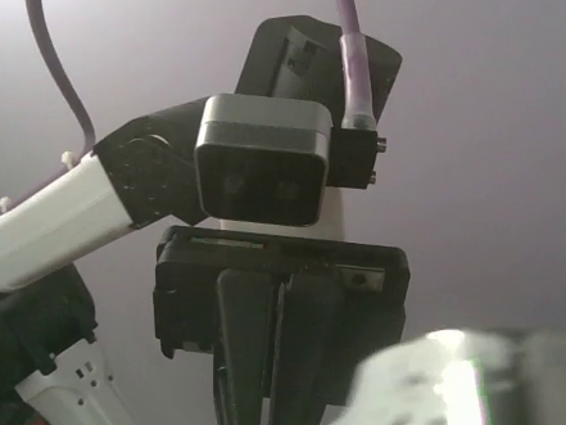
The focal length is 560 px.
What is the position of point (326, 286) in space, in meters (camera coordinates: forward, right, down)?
(0.199, 0.016, 0.026)

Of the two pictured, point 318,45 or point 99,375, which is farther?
point 99,375

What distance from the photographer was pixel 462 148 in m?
0.696

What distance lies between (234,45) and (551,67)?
0.385 metres

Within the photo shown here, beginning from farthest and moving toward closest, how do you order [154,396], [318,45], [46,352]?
[154,396] > [46,352] > [318,45]

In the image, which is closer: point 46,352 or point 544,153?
point 46,352

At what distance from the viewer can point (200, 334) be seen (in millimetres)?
225

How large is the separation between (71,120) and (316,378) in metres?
0.605

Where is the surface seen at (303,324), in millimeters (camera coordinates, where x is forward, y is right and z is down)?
(193, 7, 39)

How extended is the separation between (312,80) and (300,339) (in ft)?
0.411

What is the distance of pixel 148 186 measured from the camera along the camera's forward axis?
315mm

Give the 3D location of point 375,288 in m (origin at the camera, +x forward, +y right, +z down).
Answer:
(0.224, 0.037, 0.030)

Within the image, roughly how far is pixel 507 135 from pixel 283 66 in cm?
50.6

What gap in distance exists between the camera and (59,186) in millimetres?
358

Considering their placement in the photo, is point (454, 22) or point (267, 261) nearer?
point (267, 261)

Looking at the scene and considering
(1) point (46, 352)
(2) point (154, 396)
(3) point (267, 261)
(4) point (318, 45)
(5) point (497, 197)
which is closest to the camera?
(3) point (267, 261)

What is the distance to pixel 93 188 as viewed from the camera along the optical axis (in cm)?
34.0

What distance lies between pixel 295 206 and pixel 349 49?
71mm

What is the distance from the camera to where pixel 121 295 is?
767 mm

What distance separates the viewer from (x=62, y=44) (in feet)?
2.222

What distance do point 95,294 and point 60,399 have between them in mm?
337

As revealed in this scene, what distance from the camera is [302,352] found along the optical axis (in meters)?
0.191

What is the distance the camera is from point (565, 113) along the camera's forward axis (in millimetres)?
683
